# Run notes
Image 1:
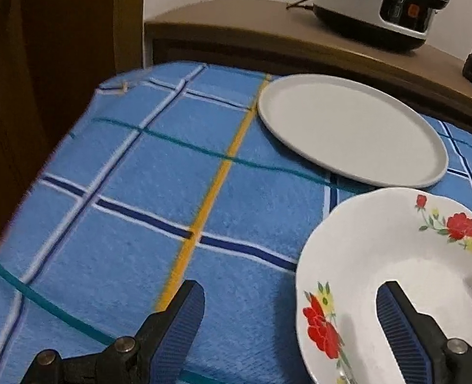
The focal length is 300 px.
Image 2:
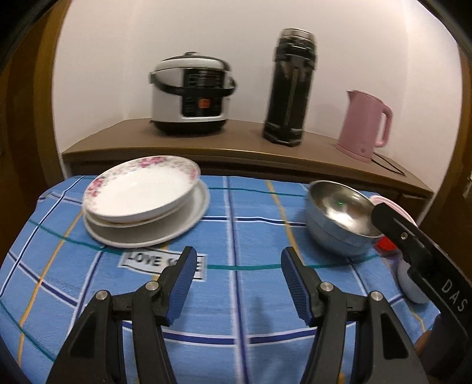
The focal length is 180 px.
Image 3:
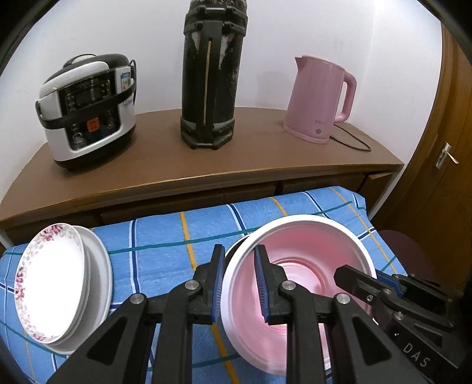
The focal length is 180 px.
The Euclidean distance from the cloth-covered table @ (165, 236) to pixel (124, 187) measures 9.7cm.
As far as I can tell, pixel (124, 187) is 23.0cm from the camera.
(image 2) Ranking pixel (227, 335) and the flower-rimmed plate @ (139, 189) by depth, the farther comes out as the flower-rimmed plate @ (139, 189).
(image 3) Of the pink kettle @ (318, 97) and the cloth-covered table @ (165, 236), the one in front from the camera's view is the cloth-covered table.
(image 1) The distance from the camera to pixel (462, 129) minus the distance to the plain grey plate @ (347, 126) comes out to 4.8cm.
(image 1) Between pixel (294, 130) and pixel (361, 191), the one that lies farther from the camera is pixel (294, 130).
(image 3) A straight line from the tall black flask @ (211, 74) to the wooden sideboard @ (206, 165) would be 15.2cm long.
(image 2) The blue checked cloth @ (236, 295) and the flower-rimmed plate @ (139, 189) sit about 22.7cm from each other.
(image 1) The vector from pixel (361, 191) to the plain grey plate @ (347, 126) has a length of 9.0cm.
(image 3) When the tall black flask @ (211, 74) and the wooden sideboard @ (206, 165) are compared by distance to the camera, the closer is the tall black flask.
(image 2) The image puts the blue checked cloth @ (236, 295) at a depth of 15.7cm.
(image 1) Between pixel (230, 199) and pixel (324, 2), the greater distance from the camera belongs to pixel (324, 2).
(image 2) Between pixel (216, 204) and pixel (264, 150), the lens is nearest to pixel (216, 204).
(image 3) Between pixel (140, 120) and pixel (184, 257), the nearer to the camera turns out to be pixel (184, 257).
